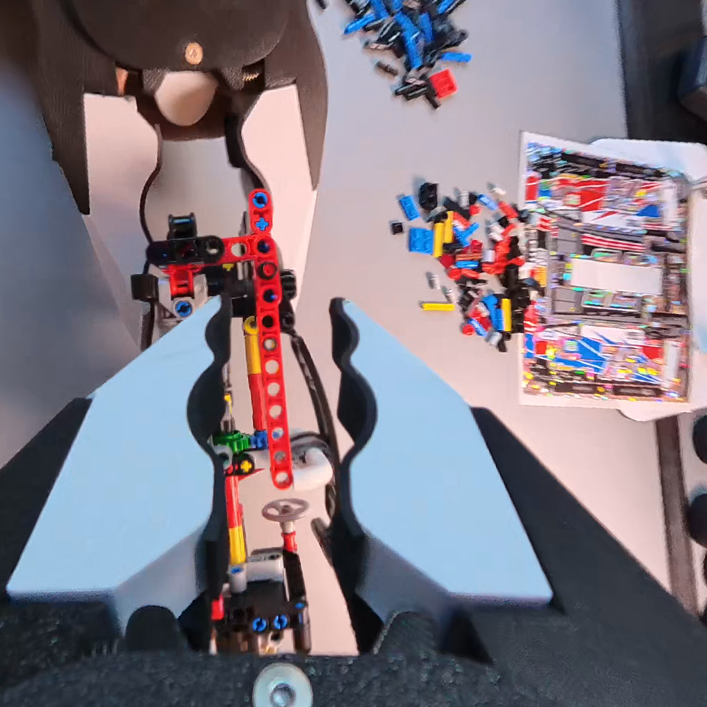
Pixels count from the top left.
Estimate the distance between the camera and the surface at <664, 39>.
Close to 47.7 centimetres.
What's the depth to the surface at <466, 242>?
35.8 centimetres.
the depth at the surface at <471, 144>?
About 37.2 centimetres.
More than 12 centimetres between the camera and the surface at <564, 612>?
no
